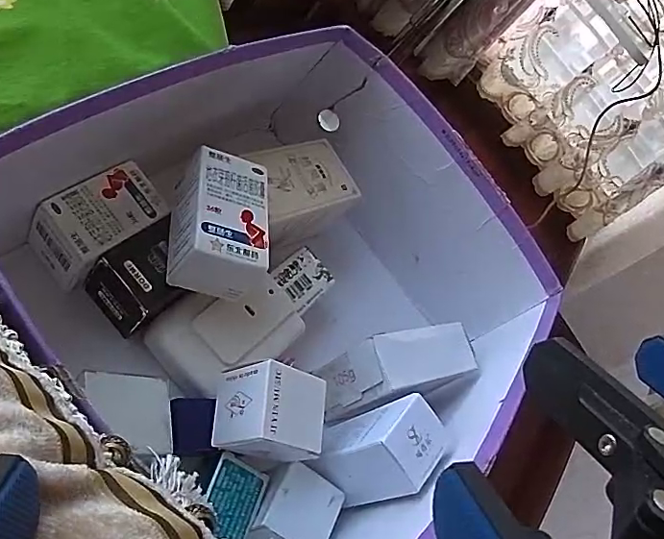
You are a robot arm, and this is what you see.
Who's closer to the camera, pixel x=24, y=214 or pixel x=407, y=35?
Should be pixel x=24, y=214.
Is it the case that pixel x=585, y=150 lies farther from the camera than pixel x=381, y=445? True or false?
True.
Can you estimate how far pixel x=24, y=214 is from pixel x=585, y=150?
Straight line: 1573 mm.
I want to know how far pixel x=110, y=312 is from the camera.
About 304 mm from the camera.
Which is farther out, pixel x=54, y=464 or pixel x=234, y=370?
Pixel x=234, y=370 sits farther back.
Could you tell me how far apart pixel x=110, y=312 and pixel x=381, y=445 really are?
Roughly 159 mm in a straight line.
